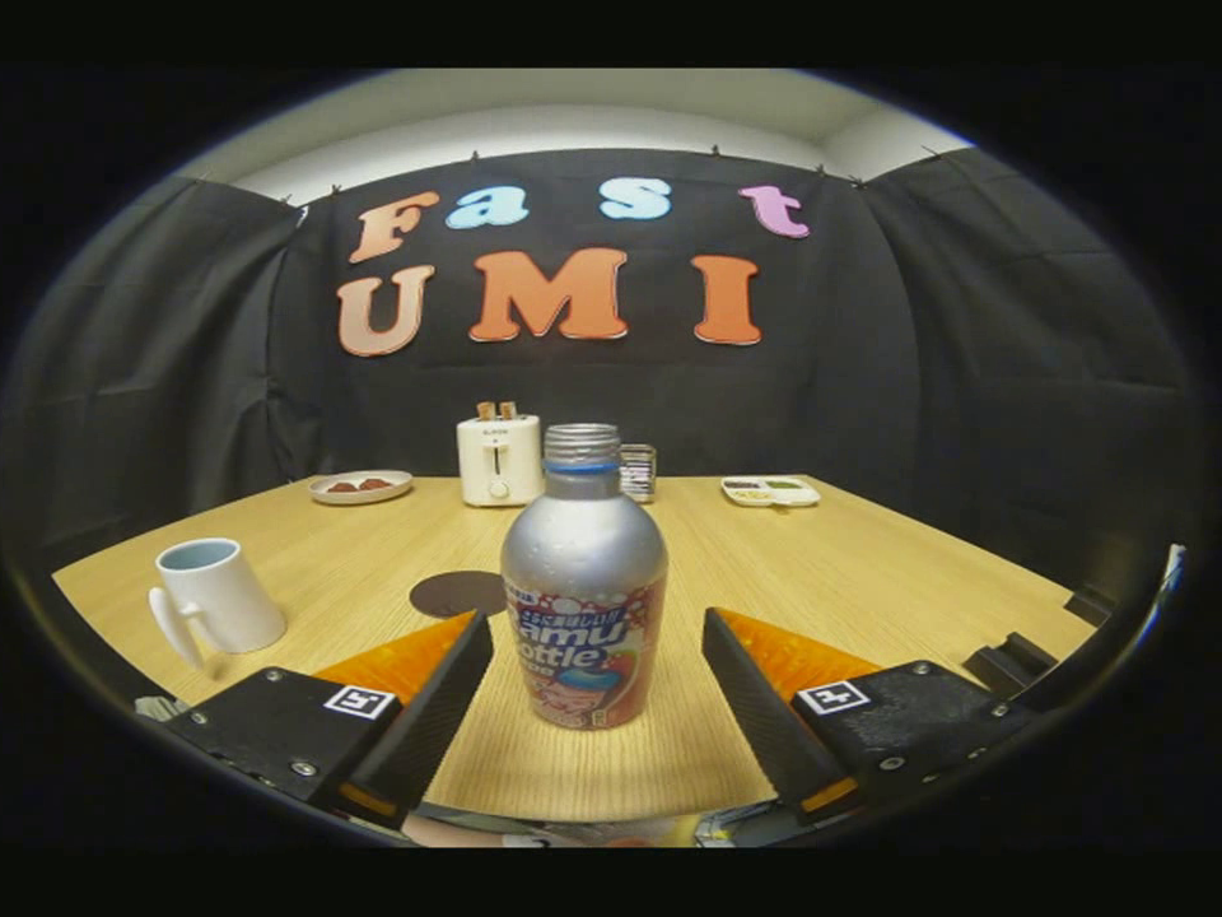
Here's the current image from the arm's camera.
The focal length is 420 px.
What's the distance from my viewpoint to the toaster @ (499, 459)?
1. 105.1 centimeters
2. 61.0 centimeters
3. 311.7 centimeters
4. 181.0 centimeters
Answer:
2
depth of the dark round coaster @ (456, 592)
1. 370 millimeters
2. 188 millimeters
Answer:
1
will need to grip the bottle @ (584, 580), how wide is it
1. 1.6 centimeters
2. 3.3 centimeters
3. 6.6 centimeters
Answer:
3
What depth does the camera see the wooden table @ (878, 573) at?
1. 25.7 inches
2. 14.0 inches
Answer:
2
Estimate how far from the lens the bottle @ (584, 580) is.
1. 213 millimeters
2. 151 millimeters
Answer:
2
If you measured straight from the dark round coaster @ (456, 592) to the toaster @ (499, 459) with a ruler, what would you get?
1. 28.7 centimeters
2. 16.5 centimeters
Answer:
1
